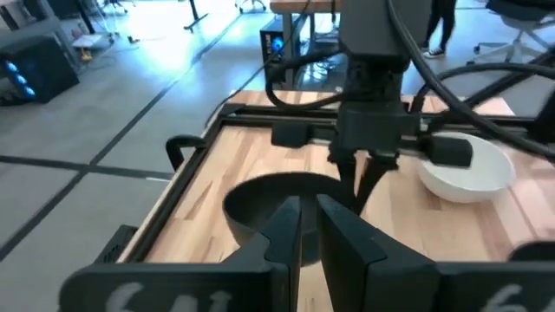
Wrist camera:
Query: How far left or right of the fingertips is the white bowl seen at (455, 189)? I need it in mm. A rough figure will do. Count right as positive.
Result: +270
Query: how far ahead along the gripper direction is the white bowl
I need it in mm. A rough figure will do.
Result: 309
